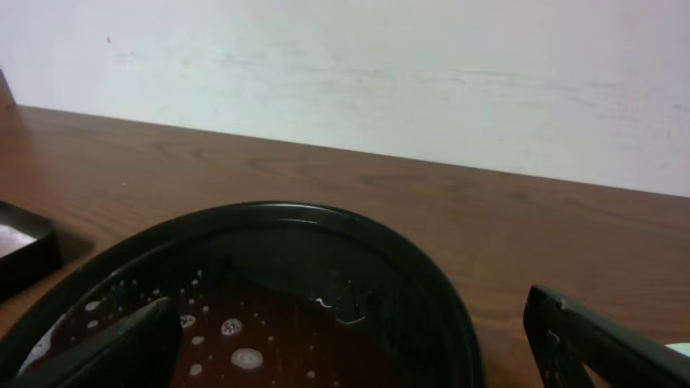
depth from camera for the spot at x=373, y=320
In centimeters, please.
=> 30.2 cm
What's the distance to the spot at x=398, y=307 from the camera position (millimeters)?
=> 313 mm
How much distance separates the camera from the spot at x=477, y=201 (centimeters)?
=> 49.4 cm
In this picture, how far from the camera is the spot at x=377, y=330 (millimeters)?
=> 293 mm
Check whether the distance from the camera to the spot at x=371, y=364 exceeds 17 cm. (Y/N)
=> Y
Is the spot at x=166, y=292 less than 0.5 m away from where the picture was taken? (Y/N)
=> Y
